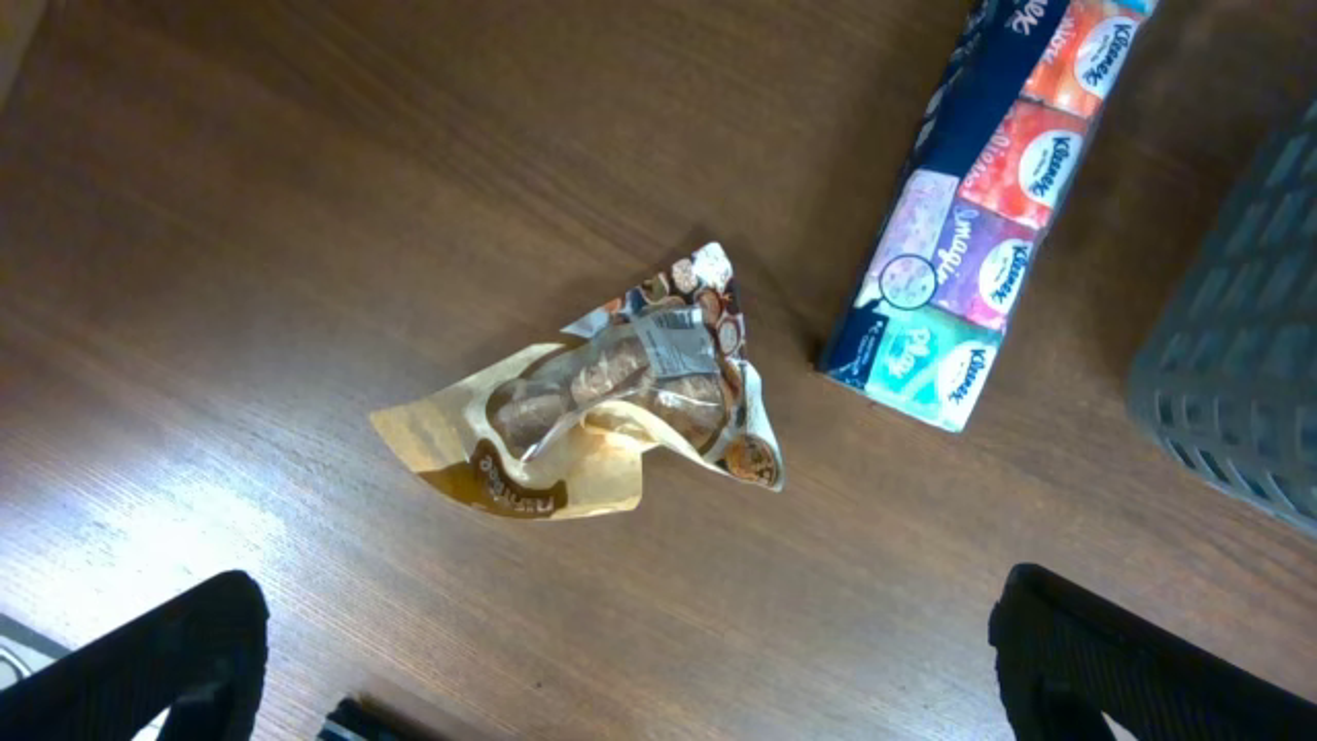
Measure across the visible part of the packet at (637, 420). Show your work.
True size ≈ 16.3 cm
Edges: (468, 505), (747, 365)
Size in the image = √((747 - 468)² + (505 - 365)²) = 312 px
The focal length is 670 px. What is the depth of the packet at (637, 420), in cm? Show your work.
Depth = focal length × true size / size in the image = 670 × 16.3 / 312 = 35.0 cm
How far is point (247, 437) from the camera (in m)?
0.412
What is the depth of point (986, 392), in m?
0.380
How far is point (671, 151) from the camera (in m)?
0.385
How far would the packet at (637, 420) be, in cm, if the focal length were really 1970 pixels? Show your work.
Depth = focal length × true size / size in the image = 1970 × 16.3 / 312 = 102.9 cm
